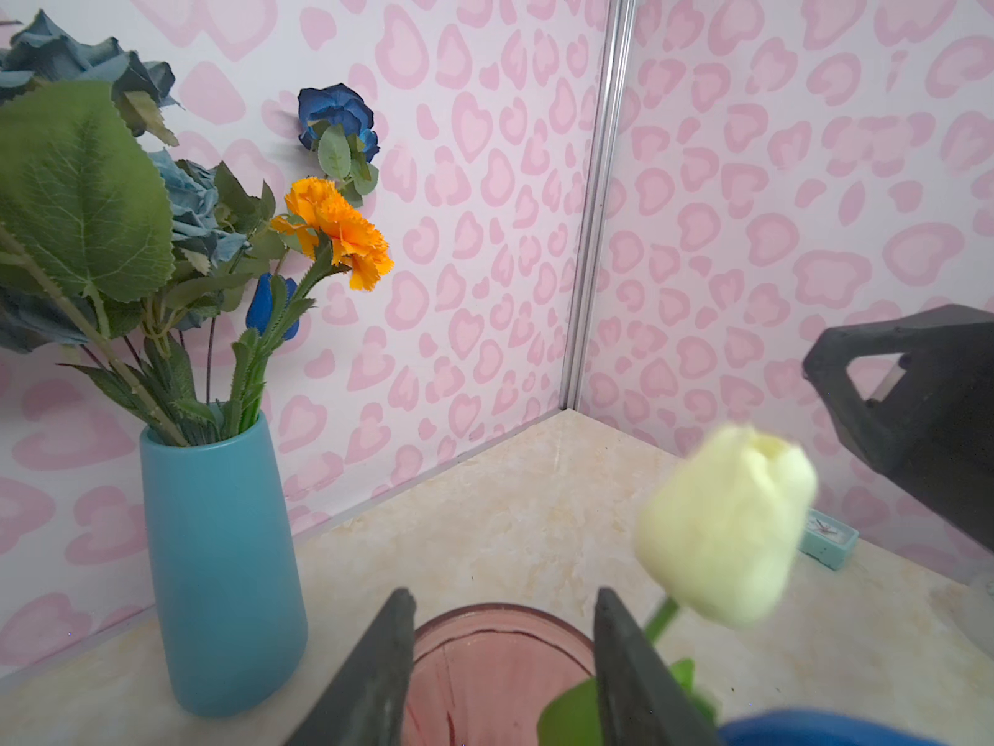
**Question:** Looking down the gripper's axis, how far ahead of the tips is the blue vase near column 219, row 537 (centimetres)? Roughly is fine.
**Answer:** 14 cm along the approach axis.

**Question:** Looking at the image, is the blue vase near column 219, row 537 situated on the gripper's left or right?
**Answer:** Left, I think.

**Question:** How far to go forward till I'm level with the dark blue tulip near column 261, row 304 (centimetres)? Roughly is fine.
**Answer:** It's 22 cm.

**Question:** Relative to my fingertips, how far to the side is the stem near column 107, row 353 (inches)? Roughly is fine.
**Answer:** I'd say 7 in to the left.

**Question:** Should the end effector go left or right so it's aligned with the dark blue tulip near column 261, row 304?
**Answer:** Hmm, left.

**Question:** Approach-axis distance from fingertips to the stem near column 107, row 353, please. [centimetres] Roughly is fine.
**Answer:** Approximately 13 cm.

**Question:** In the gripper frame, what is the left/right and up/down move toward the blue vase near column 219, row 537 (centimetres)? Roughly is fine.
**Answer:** You'd move 18 cm to the left and 13 cm down.

